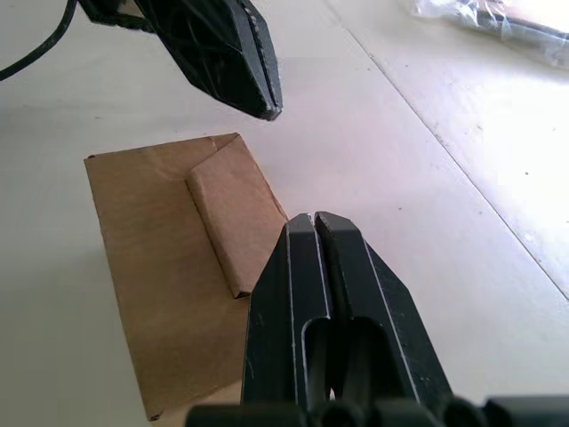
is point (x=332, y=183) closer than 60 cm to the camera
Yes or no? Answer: Yes.
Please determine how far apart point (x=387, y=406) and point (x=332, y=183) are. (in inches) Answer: The distance separating point (x=387, y=406) and point (x=332, y=183) is roughly 7.6 in.
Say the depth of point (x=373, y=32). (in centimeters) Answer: The camera is separated from point (x=373, y=32) by 36.8 cm.
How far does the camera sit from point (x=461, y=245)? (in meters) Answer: From the lens, point (x=461, y=245) is about 0.221 m away.
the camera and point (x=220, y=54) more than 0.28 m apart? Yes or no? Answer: No.
